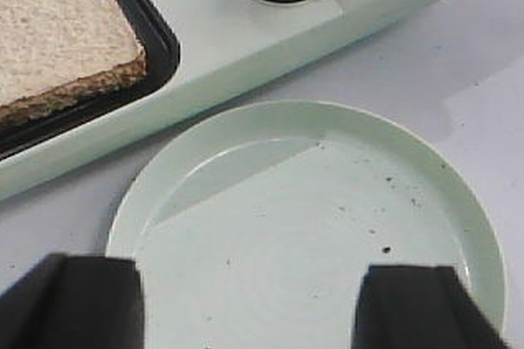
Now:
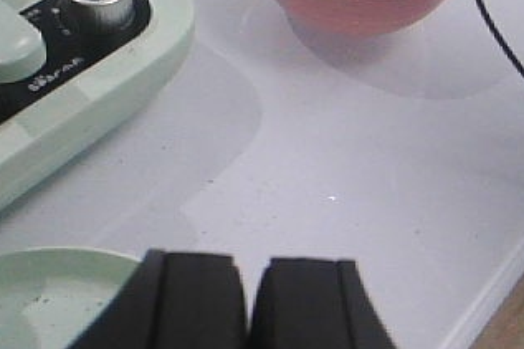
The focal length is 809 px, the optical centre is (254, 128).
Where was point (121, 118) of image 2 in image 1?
[411, 11]
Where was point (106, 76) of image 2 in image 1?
out of view
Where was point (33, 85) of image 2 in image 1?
out of view
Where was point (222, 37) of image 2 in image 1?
out of view
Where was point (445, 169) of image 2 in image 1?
out of view
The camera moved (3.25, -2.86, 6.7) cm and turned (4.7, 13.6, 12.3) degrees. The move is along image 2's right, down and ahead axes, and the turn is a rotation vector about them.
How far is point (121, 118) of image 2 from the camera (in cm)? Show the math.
In image 1: (411, 11)
Lens distortion: small
With the camera's turn undone = (411, 11) rotated by (-4.7, -13.6, -12.3) degrees = (197, 69)
Shift in x = 197 - 121 = 76 px
Pixels from centre = 197 - 254 = -57 px
Depth = (focal length * move right - pixels from centre * move ahead) / shift = (809 * 3.25 - (-57) * 6.7) / 76 = (2629.25 - (-381.9)) / 76 = 3011.15 / 76 = 39.6 cm
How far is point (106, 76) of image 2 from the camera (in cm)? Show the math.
In image 1: out of view, so can't triangulate
Depth ~ 37.7 cm
